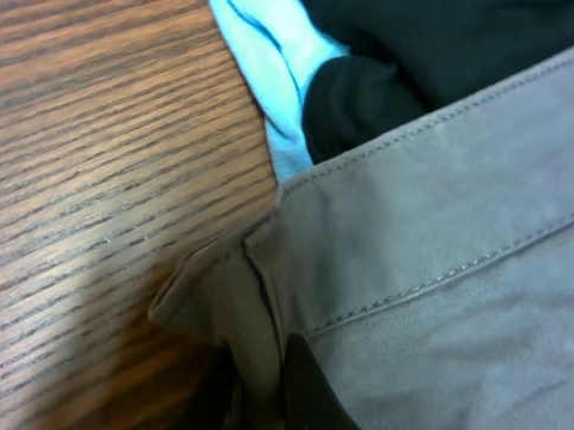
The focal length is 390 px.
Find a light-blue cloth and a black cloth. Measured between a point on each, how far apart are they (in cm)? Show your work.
Light-blue cloth: pixel (272, 60), depth ~ 11.5 cm
Black cloth: pixel (421, 49), depth ~ 11.1 cm
Difference across the image ~ 4.3 cm
Depth difference = 11.5 - 11.1 = 0.4 cm
Total distance = sqrt(difference across the image**2 + depth difference**2) = sqrt(4.3**2 + 0.4**2) = 4.3 cm
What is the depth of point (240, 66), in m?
0.12
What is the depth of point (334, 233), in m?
0.11
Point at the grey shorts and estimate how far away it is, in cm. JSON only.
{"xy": [457, 240], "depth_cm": 11.3}
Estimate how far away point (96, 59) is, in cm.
11.0
